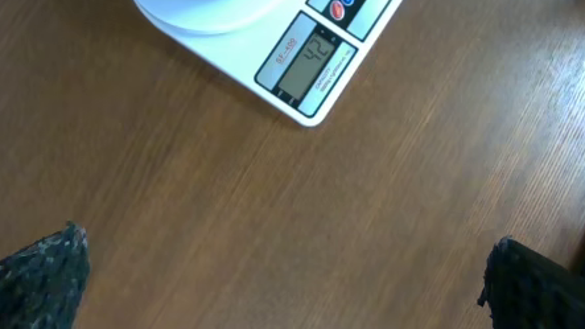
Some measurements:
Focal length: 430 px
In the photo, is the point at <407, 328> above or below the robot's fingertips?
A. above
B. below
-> B
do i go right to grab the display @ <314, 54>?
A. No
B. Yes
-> B
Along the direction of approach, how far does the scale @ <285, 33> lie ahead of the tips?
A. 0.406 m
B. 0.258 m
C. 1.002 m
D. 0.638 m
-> B
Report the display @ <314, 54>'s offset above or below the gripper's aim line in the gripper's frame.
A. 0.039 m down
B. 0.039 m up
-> A
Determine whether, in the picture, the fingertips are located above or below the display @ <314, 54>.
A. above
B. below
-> B
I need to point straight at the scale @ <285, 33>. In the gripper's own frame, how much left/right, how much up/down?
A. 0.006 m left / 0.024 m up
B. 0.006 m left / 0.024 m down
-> B
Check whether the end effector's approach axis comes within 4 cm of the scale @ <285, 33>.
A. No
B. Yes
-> B
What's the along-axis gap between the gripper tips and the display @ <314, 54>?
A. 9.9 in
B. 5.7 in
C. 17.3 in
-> A
